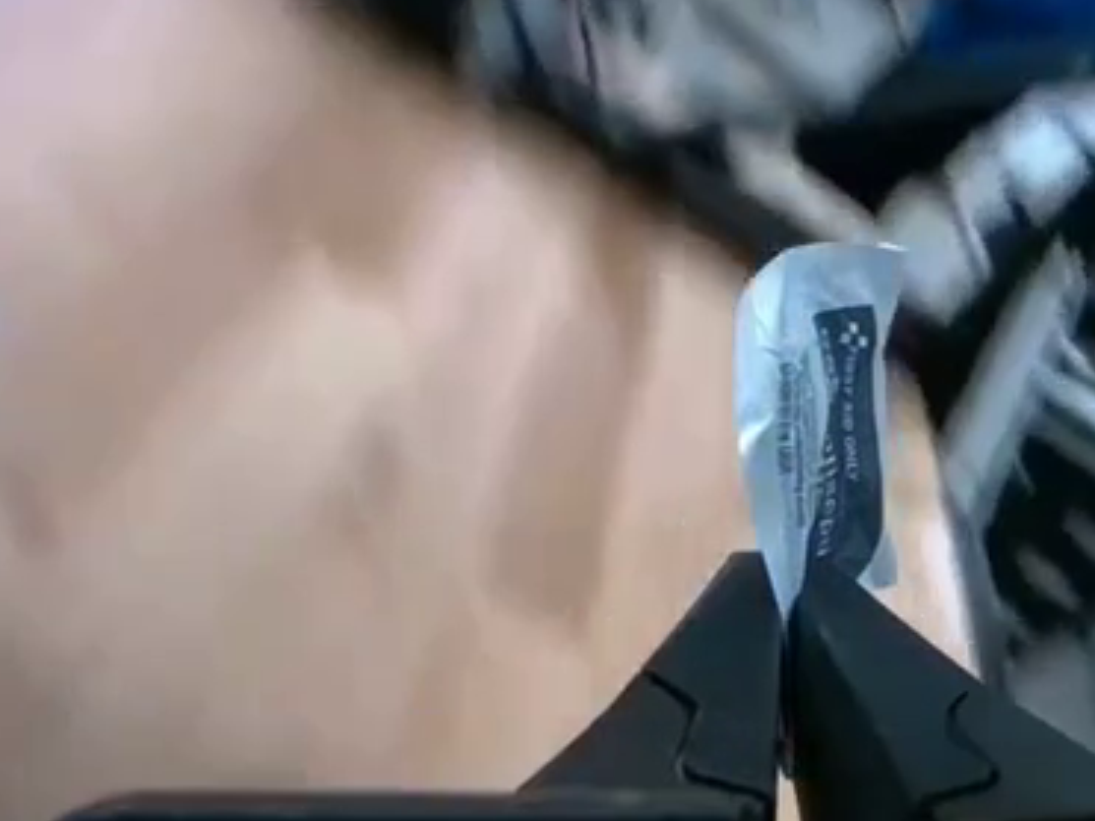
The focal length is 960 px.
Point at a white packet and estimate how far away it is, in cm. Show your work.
Location: (819, 296)
Edges: (817, 246), (817, 556)
Apparent span = 556 − 246 = 310 px
True span ≈ 3.6 cm
Depth = focal length × true span ÷ apparent span = 960 × 3.6 ÷ 310 = 11.1 cm
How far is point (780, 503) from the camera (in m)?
0.098
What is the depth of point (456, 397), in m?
0.332
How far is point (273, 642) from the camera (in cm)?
23.5
